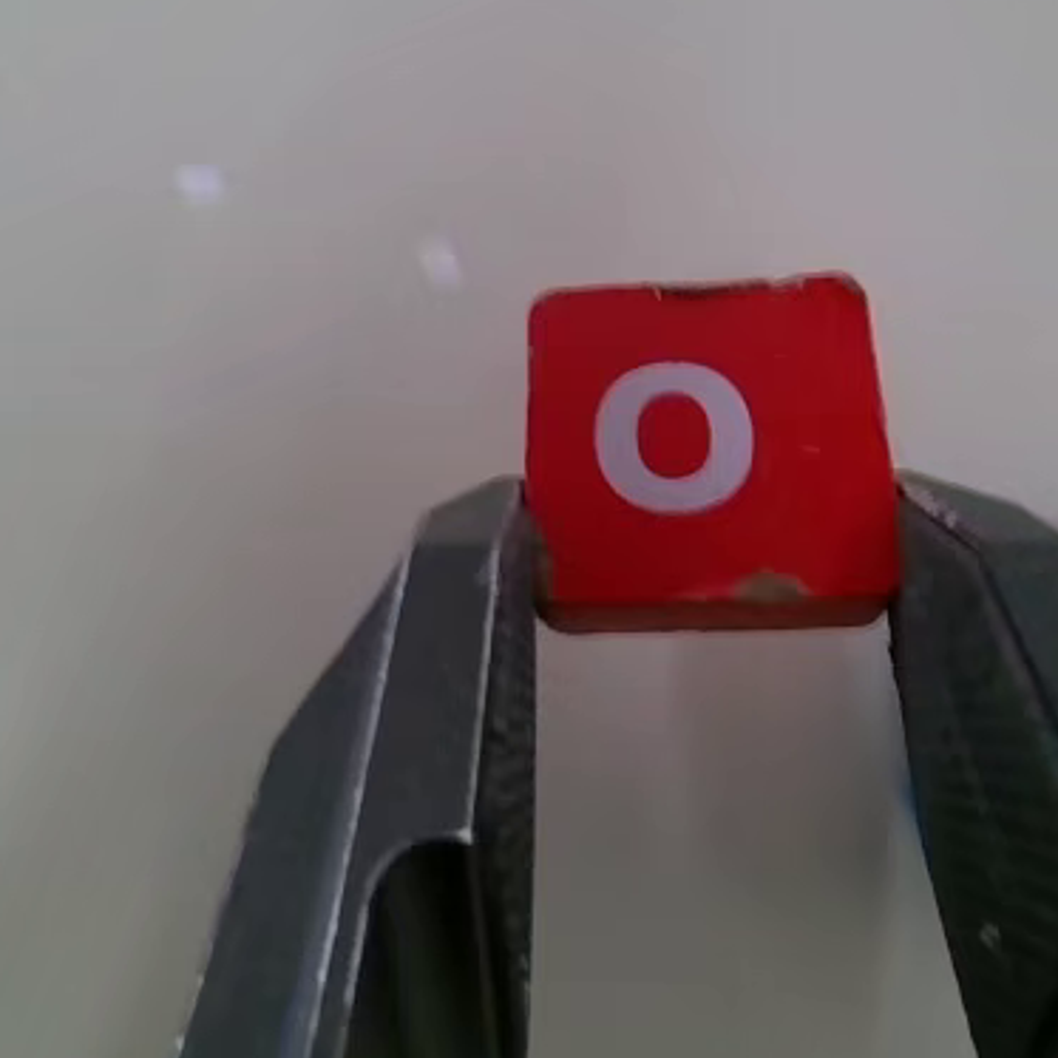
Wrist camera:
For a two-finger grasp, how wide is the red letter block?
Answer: around 1.2 inches
